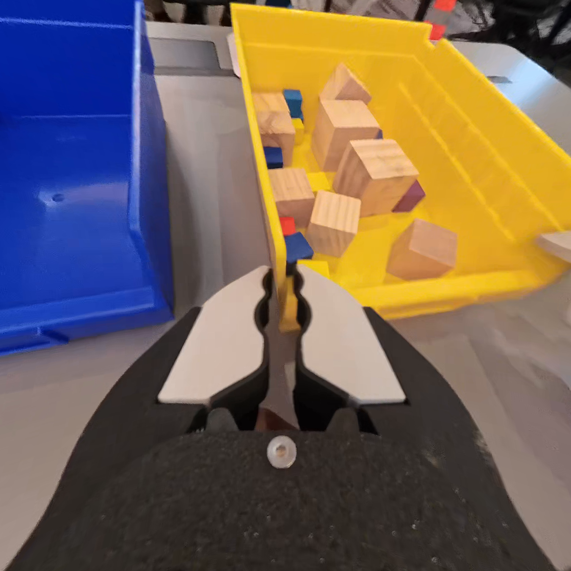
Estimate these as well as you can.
Of the purple cube at pixel (409, 197) and the surface at (559, 237), which has the smaller depth? Answer in a sentence. Comparing the purple cube at pixel (409, 197) with the surface at (559, 237), the nearer to the camera is the surface at (559, 237).
Of the surface at (322, 363) and the blue box at pixel (77, 185), which has the smaller depth? Answer in a sentence. Comparing the surface at (322, 363) with the blue box at pixel (77, 185), the nearer to the camera is the surface at (322, 363).
Of the surface at (422, 106) and the yellow box at pixel (463, 173), which has the smaller depth? Answer in a sentence. Comparing the surface at (422, 106) with the yellow box at pixel (463, 173), the nearer to the camera is the yellow box at pixel (463, 173).
Of the surface at (205, 2) and the surface at (553, 66), which has the smaller depth? Answer in a sentence. Comparing the surface at (205, 2) with the surface at (553, 66), the nearer to the camera is the surface at (205, 2).
Of the surface at (221, 70) and the surface at (309, 209), which has the smaller depth? Answer in a sentence. Comparing the surface at (221, 70) with the surface at (309, 209), the nearer to the camera is the surface at (309, 209).
how far between the purple cube at pixel (409, 197) and the blue box at pixel (77, 185)
Answer in a sentence. The distance separating the purple cube at pixel (409, 197) and the blue box at pixel (77, 185) is roughly 32.9 cm.
